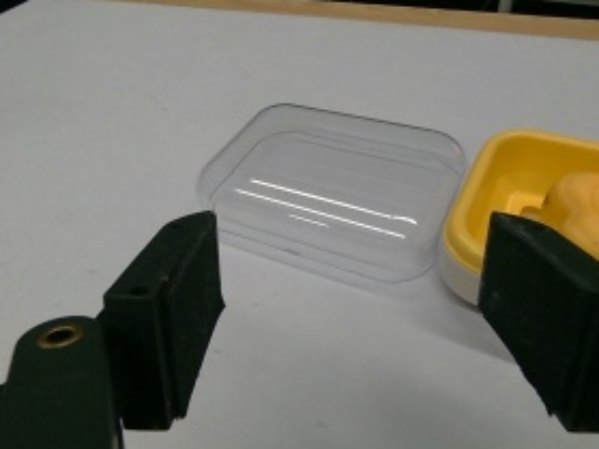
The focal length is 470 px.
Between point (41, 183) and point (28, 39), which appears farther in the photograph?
point (28, 39)

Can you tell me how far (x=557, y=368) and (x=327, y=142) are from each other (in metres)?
0.234

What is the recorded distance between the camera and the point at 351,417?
17.2 centimetres

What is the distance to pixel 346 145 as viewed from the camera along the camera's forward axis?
0.291 metres

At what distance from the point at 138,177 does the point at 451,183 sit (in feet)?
0.612

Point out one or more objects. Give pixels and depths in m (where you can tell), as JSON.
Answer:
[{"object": "yellow tray", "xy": [503, 185], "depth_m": 0.227}, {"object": "clear lid", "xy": [335, 192]}]

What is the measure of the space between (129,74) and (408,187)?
26.8cm

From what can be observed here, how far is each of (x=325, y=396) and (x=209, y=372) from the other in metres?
0.049

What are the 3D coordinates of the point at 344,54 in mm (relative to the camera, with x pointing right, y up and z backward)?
(37, 137, -378)

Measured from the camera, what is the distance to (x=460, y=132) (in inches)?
11.31

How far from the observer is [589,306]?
68 millimetres

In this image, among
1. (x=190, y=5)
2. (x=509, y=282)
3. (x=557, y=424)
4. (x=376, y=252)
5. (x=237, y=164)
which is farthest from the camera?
(x=190, y=5)

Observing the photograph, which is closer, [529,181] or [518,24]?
[529,181]

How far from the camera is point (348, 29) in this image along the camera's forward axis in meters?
0.413

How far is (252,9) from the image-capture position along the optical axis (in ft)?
1.683

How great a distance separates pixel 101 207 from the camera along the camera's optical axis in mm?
274

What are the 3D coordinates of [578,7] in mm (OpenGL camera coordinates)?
(808, 628, -1323)

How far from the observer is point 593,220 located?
6.51 inches
